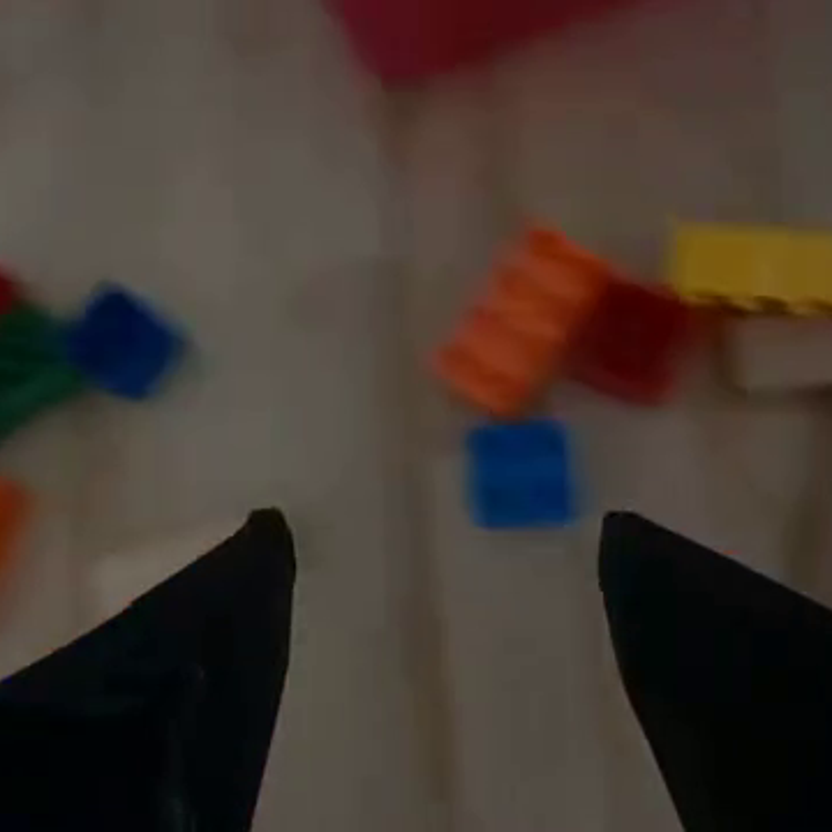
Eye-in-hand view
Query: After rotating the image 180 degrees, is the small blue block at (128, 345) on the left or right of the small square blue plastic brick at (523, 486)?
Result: right
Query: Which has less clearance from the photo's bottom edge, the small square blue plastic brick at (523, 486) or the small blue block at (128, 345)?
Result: the small square blue plastic brick
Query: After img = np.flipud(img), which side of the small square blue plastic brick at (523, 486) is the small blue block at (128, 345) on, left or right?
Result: left
